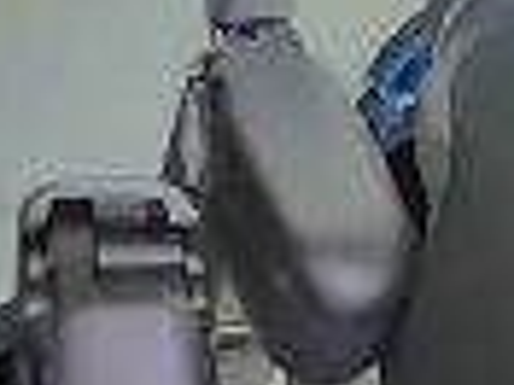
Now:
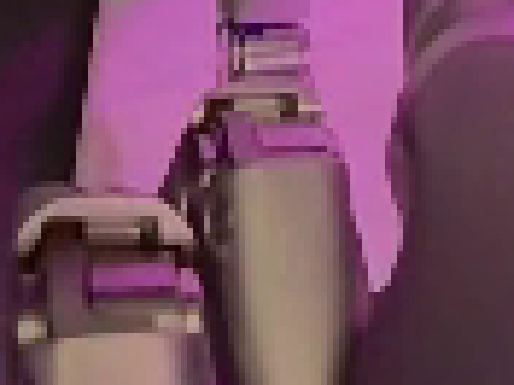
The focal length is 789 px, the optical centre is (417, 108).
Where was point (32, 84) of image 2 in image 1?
out of view
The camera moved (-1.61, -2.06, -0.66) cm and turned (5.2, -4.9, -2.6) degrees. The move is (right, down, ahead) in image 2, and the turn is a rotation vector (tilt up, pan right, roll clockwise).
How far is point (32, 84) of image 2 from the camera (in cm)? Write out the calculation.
Same point in image 1: out of view, so can't triangulate
Depth ≈ 14.7 cm
